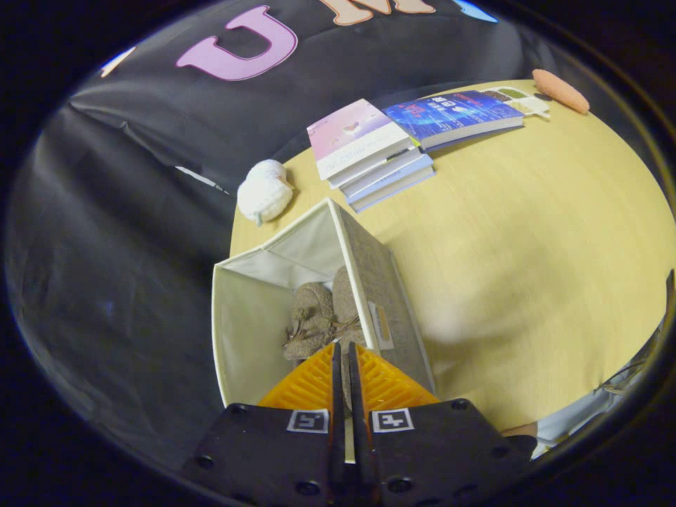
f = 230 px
1. between the wooden table at pixel <526, 246> and the white plush toy at pixel <264, 190> which is further from camera
the white plush toy
2. Hey, which is nearer the camera, the brown shoes at pixel <322, 317> or point <440, 410>?
point <440, 410>
3. Which is nearer in depth, point <235, 179> or the open storage box at pixel <286, 282>?
the open storage box at pixel <286, 282>
4. How far does point <452, 181> lie from the point of view of this shot? Report lengths in cm.
33.6 centimetres
5. Determine the distance from the wooden table at pixel <526, 246> to the white plush toy at pixel <264, 190>. Report lengths in cm.
48.5 centimetres
6. camera to point <451, 303> distance pls
Report lengths in cm.
26.6 centimetres
7. So how far is the brown shoes at pixel <322, 317> from the open storage box at pixel <286, 282>? Report lengths in cm.
8.1 centimetres
